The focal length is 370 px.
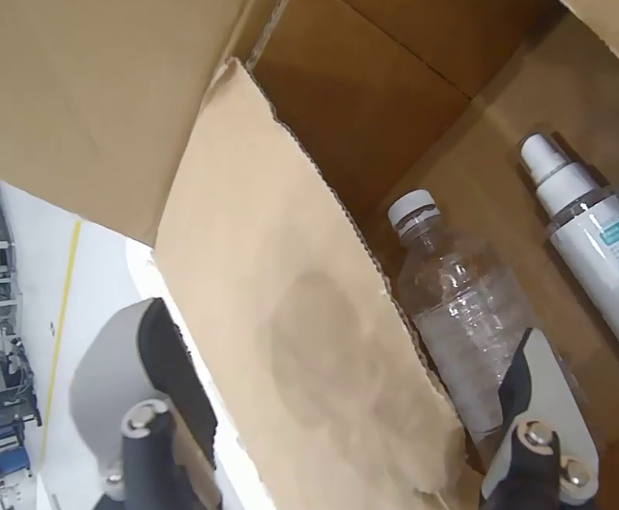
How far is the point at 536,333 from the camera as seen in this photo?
0.108m

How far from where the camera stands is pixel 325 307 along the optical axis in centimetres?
12.8

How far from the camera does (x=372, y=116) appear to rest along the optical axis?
0.234 meters

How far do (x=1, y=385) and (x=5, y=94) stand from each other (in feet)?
19.269

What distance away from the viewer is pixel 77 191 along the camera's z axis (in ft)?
0.706

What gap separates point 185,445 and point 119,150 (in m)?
0.164

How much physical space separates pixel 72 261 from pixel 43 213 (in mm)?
707

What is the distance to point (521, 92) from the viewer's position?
22.5 cm

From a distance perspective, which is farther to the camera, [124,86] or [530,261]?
[530,261]

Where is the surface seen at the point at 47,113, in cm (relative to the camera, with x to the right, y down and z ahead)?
(-12.1, -6.5, 19.0)

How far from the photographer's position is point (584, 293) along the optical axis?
0.649 feet

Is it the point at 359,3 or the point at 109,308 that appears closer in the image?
the point at 359,3

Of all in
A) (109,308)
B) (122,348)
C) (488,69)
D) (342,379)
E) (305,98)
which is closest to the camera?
(122,348)

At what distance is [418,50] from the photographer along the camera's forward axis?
21.0 cm

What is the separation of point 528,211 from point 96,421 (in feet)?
0.782

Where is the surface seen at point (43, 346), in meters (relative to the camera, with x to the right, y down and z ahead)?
(-2.711, 0.920, 3.830)

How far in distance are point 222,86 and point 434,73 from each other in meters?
0.127

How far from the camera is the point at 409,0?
0.186m

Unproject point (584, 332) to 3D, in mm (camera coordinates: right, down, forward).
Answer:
(161, 43, 197)

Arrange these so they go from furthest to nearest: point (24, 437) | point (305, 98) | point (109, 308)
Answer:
1. point (24, 437)
2. point (109, 308)
3. point (305, 98)

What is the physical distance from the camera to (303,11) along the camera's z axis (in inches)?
6.61

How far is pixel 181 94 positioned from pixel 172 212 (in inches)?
2.36

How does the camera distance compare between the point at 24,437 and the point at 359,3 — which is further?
the point at 24,437
